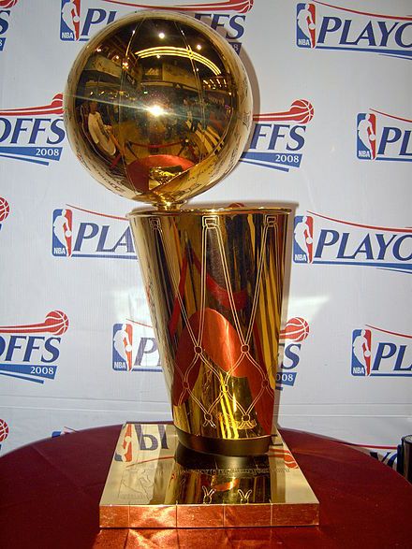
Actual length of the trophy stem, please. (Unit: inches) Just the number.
11.8
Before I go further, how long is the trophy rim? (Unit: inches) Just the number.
7.6
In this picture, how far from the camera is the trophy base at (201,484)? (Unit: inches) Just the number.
41.9
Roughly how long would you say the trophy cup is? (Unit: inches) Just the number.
24.4
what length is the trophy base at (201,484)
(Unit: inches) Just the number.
9.5
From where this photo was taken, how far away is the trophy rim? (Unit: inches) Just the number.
42.4
